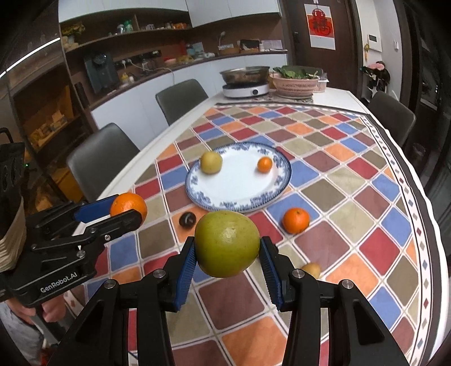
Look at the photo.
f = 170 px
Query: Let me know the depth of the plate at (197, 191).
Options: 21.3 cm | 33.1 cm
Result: 33.1 cm
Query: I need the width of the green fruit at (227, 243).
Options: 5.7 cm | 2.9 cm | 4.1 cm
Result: 4.1 cm
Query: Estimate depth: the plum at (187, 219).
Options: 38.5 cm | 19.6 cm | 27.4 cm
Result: 27.4 cm
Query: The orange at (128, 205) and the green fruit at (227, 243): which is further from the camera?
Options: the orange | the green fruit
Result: the orange
